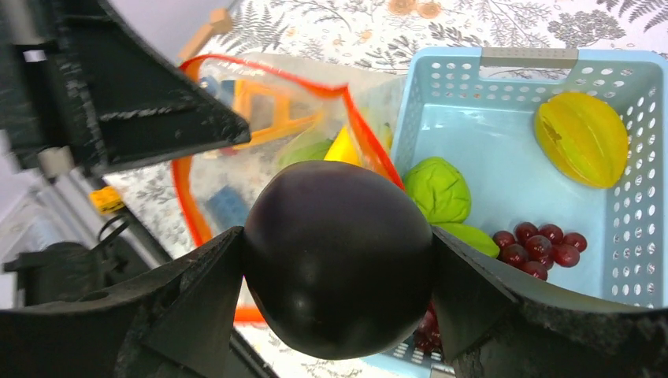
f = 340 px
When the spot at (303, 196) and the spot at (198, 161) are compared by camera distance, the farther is the spot at (198, 161).
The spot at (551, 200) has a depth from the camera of 34.1 cm.
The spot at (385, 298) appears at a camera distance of 10.8 cm.
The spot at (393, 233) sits 11.5 cm from the camera.
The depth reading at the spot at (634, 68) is 28.5 cm.
